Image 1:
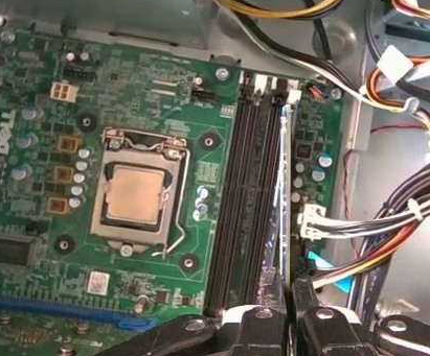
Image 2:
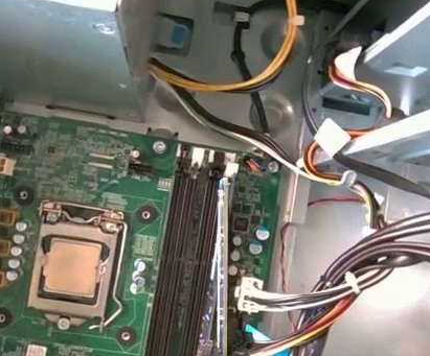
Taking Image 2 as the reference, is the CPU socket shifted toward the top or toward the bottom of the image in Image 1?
toward the top
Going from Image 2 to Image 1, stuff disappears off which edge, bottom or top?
top
